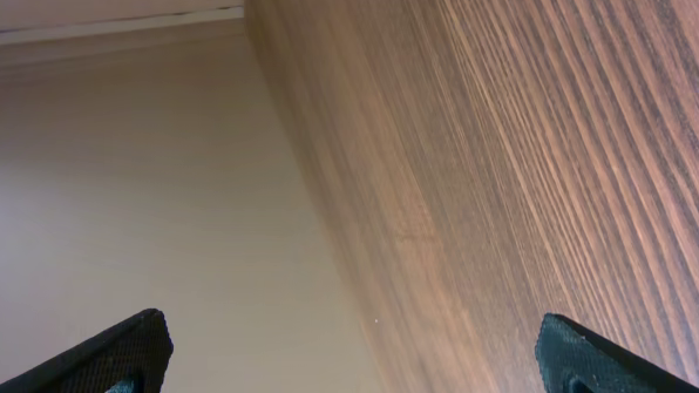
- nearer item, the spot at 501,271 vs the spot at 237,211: spot at 501,271
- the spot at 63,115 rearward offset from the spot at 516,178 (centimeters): 36.2
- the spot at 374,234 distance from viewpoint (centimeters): 48.9
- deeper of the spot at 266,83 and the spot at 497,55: spot at 266,83
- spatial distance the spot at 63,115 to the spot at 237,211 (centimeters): 31.0
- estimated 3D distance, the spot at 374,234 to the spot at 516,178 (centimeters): 26.6
